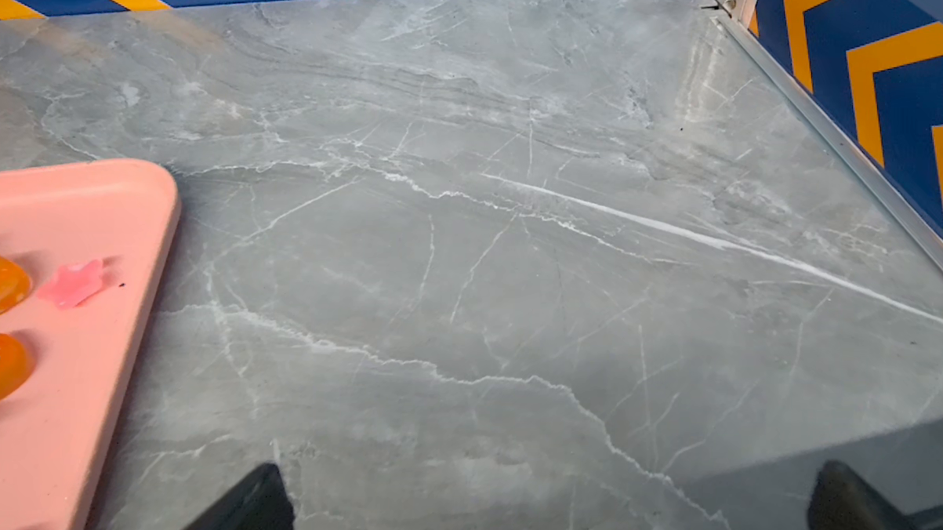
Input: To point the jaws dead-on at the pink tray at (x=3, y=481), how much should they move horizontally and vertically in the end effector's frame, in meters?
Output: Move the gripper 0.170 m left and 0.060 m down.
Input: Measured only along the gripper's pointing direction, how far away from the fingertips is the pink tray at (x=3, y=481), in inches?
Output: 1.7 in more.
